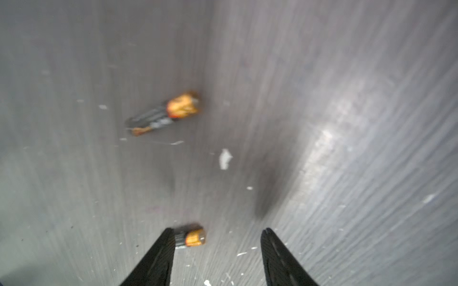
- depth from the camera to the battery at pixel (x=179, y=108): 76 mm
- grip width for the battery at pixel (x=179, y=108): 10 mm
